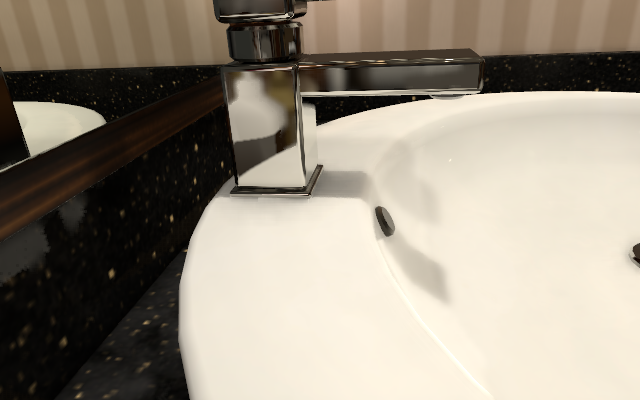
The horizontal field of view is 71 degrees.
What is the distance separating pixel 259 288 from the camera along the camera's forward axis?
0.198 metres

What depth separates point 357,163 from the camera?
33.7cm

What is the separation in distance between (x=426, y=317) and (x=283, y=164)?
0.126m

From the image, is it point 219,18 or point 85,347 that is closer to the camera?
point 219,18

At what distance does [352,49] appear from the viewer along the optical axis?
2.738ft

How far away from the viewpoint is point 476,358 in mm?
256

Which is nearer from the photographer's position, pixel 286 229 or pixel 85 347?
pixel 286 229

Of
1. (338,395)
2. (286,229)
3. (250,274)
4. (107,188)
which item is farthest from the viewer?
(107,188)

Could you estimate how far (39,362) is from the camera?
275 millimetres

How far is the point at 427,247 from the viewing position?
13.94 inches

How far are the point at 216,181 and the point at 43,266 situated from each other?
0.272m

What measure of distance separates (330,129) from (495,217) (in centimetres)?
17.6

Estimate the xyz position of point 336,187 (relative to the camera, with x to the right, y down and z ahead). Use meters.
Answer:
(0.011, -0.008, 0.297)

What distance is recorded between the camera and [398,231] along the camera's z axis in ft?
1.100

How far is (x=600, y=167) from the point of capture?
1.586ft

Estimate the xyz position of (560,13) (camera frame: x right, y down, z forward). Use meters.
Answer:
(0.404, -0.313, 0.756)

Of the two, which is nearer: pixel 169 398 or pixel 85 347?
pixel 169 398

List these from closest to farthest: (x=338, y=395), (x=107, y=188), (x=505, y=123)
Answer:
(x=338, y=395), (x=107, y=188), (x=505, y=123)

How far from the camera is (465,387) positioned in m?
0.143

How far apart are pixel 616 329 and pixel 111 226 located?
36.2cm

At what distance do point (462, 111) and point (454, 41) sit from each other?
387 mm

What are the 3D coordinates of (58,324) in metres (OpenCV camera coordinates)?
(-0.168, 0.080, 0.290)

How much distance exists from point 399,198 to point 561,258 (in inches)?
5.67
